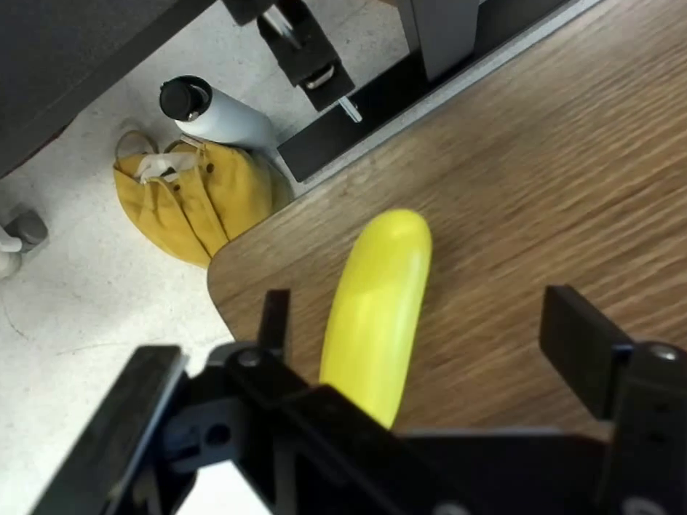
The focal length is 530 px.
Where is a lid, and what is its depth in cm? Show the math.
Location: (187, 90)
Endpoints: (159, 98), (210, 98)
Span in pixels = 210 - 159 = 51 px
Physical span ≈ 6.1 cm
Depth = focal length · physical span / span in pixels = 530 · 6.1 / 51 = 63.4 cm
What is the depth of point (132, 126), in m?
0.942
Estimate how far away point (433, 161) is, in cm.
19.2
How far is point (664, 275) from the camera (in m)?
0.179
